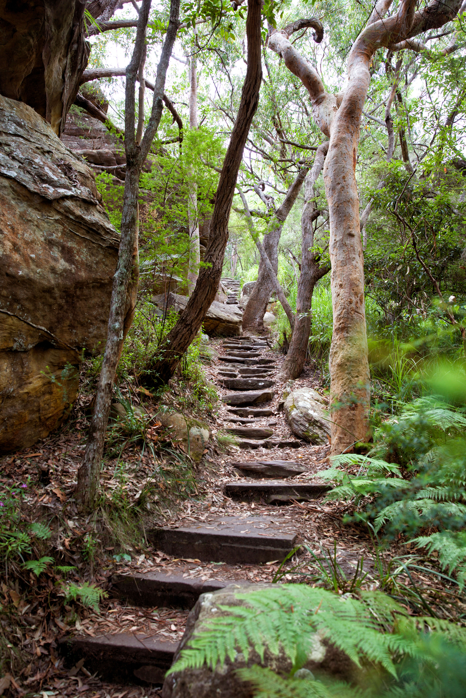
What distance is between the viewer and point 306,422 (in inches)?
199

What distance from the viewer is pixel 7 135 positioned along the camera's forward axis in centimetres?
298

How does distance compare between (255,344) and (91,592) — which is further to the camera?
(255,344)

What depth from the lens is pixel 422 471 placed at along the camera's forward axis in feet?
8.10

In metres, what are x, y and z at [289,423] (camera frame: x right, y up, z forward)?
(0.84, -1.11, 5.44)

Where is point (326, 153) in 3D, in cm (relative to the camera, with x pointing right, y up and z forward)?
(145, 301, 564)

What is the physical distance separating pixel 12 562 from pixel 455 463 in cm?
254

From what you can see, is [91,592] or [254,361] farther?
[254,361]

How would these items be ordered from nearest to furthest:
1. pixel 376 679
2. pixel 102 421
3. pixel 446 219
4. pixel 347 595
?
pixel 376 679, pixel 347 595, pixel 102 421, pixel 446 219

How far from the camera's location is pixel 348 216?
4.12 metres

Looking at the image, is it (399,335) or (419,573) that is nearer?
(419,573)

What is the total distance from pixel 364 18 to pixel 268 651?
34.5ft

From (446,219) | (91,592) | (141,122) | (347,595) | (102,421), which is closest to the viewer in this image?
(347,595)

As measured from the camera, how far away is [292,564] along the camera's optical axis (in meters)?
2.48

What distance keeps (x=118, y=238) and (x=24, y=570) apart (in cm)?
273

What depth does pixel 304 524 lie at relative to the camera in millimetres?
2951

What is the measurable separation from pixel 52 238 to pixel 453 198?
27.5 ft

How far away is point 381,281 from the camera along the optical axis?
5.69 metres

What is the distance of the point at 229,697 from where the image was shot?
1.35 meters

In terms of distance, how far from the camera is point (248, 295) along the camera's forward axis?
44.5 ft

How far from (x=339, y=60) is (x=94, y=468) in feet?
35.2

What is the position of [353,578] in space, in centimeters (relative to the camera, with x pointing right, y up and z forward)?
(68, -129, 206)

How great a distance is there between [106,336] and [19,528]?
5.58 ft
